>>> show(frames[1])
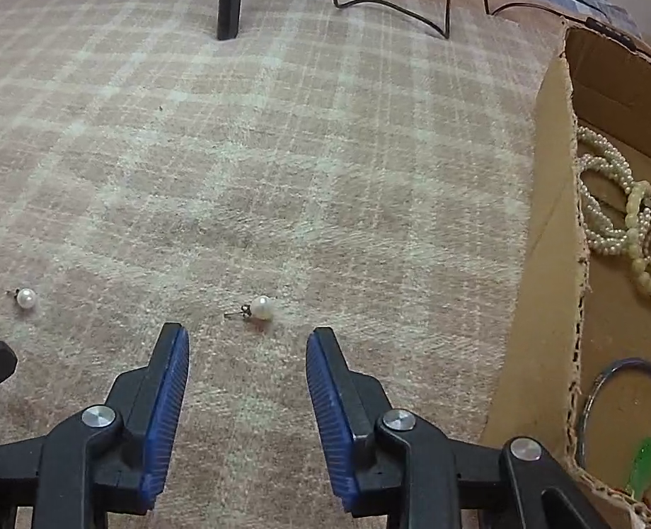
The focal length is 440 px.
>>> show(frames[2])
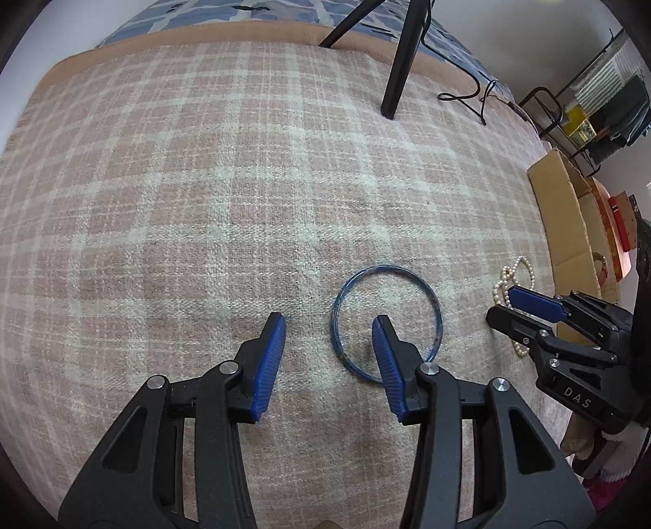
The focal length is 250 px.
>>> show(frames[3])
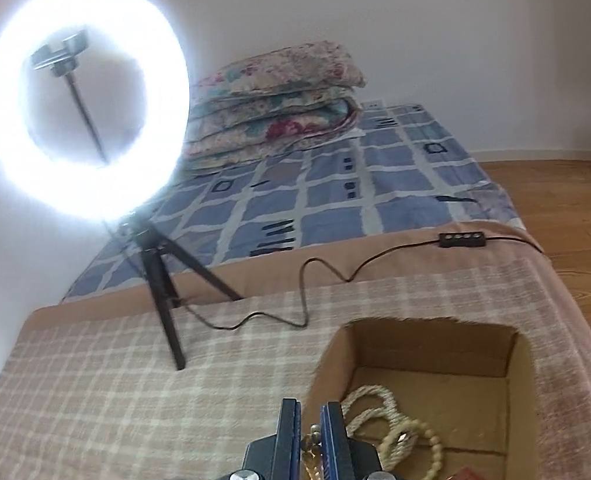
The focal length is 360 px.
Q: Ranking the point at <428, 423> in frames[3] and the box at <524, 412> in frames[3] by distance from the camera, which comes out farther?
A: The point at <428, 423> in frames[3].
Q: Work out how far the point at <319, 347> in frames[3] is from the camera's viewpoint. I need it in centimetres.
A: Approx. 38.4cm.
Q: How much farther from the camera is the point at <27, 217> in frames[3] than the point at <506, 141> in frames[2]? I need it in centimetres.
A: 43.0cm.
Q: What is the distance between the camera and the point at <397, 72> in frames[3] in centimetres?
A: Approx. 135.7cm.
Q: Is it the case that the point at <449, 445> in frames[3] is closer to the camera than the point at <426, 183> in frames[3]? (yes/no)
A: Yes.
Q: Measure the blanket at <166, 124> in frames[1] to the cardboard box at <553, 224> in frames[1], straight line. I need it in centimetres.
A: Approx. 19.3cm.
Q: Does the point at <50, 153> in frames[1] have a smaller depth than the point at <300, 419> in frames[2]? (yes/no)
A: No.
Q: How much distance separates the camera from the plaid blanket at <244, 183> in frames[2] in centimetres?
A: Approx. 13.9cm.
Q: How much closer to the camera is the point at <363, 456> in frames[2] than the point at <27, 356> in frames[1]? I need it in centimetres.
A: 3.0cm.
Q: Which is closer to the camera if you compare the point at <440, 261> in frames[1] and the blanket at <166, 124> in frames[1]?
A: The point at <440, 261> in frames[1].
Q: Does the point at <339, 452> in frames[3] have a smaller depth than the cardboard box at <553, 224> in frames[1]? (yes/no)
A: Yes.
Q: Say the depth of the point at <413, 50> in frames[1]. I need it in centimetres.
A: Approx. 27.9cm.
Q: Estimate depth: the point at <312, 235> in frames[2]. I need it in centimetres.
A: Approx. 14.0cm.
